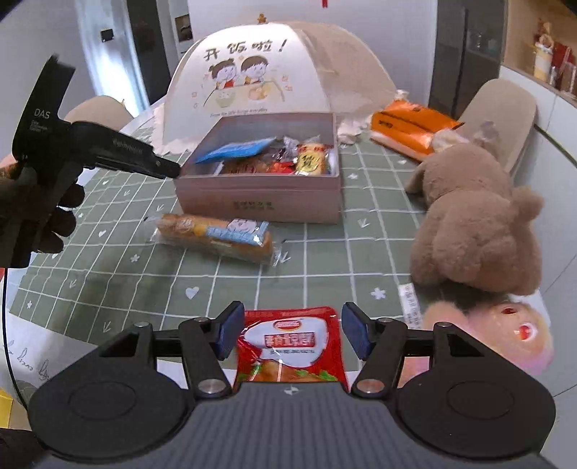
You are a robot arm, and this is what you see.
how far is it the surface at (162, 170) to the long bread stick packet at (216, 238)
~9.6 centimetres
Would you say the brown plush toy at (476, 220) is behind the blue packet at (234, 149), depth-wise, from the camera's view?
no
Between the pink toy at (505, 339) and the red roast-duck packet at (292, 346), how far is it?
~17.1 centimetres
camera to the long bread stick packet at (216, 238) distance pls
~28.1 centimetres
Which is the more faraway one, the red roast-duck packet at (292, 346) or the pink box at (260, 197)?
the pink box
Say the depth of the surface at (472, 434).
~3.4 centimetres
So how far away from us is the green grid cloth at (108, 231) in this picture?
~35.3 centimetres
Please report the distance between the lens and the pink toy at (505, 339).
~14.1 centimetres
